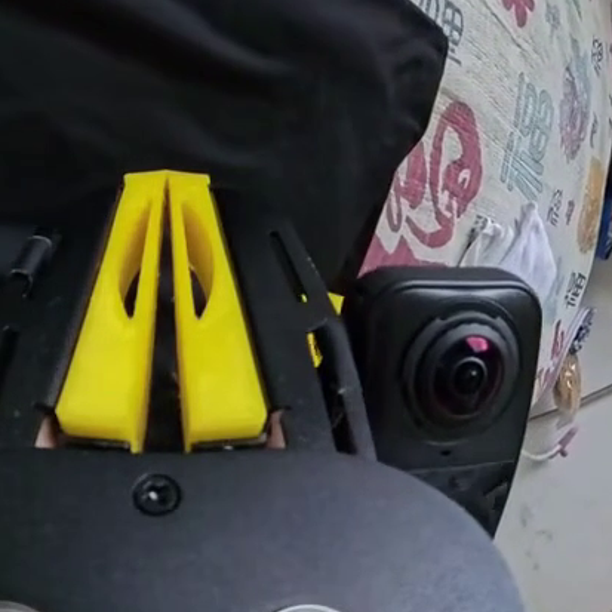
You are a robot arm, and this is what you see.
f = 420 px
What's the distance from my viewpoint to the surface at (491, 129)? 56.7 cm
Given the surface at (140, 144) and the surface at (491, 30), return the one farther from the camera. the surface at (491, 30)
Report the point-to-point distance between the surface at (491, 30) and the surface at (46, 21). 59.0 cm
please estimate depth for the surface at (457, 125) 50.7 cm
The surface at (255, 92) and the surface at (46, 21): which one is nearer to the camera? the surface at (46, 21)
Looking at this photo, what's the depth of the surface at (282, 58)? 26.1 cm
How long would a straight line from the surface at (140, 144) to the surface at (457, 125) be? 43.0 cm
